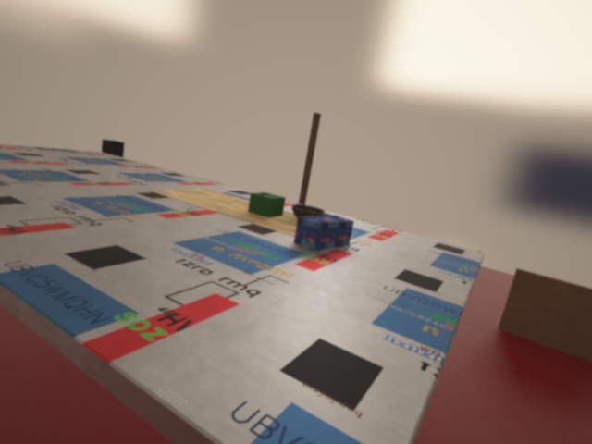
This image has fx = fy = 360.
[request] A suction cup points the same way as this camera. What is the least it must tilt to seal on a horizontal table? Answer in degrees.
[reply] 78°
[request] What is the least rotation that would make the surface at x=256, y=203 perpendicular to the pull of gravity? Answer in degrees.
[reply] 90°
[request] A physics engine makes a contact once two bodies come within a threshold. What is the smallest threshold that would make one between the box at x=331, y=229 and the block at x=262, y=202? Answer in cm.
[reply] 20 cm
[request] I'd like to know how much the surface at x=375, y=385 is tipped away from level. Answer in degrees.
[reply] 0°
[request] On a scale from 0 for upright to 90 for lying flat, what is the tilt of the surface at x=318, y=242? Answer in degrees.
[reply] 1°
